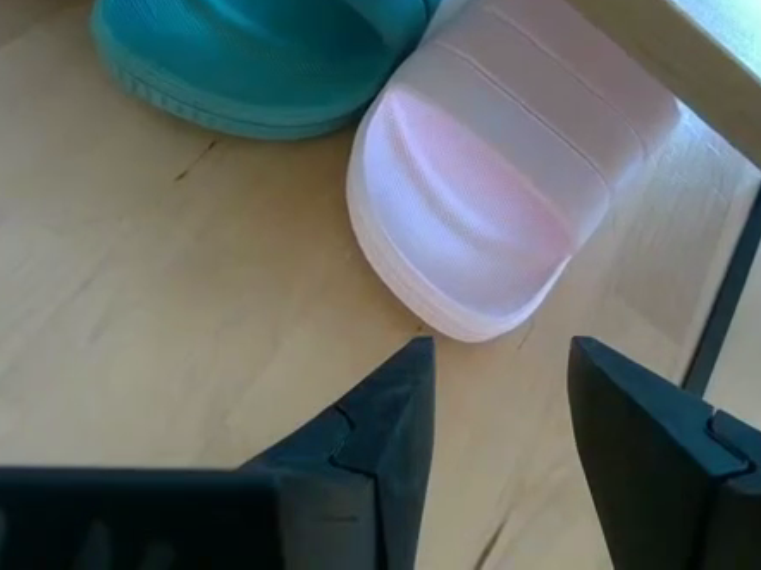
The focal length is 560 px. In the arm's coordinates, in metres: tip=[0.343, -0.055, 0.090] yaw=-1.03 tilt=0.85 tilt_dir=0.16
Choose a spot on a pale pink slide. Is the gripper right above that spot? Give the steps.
Pale pink slide: pixel (519, 116)
Spot straight below the gripper: (359, 426)
Offset right in the image ≈ 0.038 m
Offset up in the image ≈ 0.103 m
Image right, in the arm's axes = (cos(yaw), sin(yaw)) = (cos(-1.03), sin(-1.03)) = (0.515, -0.857)
Image up, in the arm's axes = (-sin(yaw), cos(yaw)) = (0.857, 0.515)
Move = offset right × image right + offset up × image up = 0.038 × (0.515, -0.857) + 0.103 × (0.857, 0.515) = (0.108, 0.020) m
Goal = tip + move = (0.343, -0.055) + (0.108, 0.020) = (0.451, -0.035) m
Distance to move = √(0.108² + 0.020²) = 0.110 m
Lined up (within 0.02 m)? 0.110 ≥ 0.02, so no
